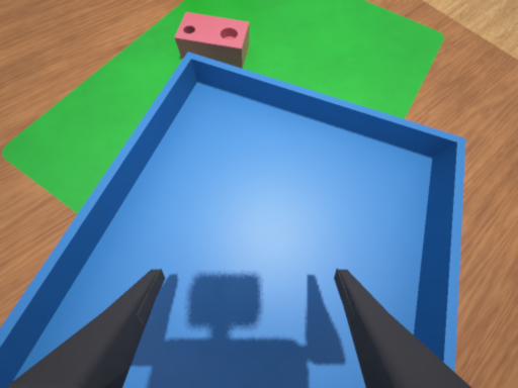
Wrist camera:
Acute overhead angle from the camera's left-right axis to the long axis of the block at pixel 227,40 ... 10 deg
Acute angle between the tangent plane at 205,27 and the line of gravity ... 90 deg
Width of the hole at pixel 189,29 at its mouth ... 0.014m
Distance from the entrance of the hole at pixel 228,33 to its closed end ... 0.010m
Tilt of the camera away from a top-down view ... 19 deg
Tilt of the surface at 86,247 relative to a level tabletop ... 90 deg
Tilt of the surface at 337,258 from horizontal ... 0 deg
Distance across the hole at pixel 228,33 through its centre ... 0.020m
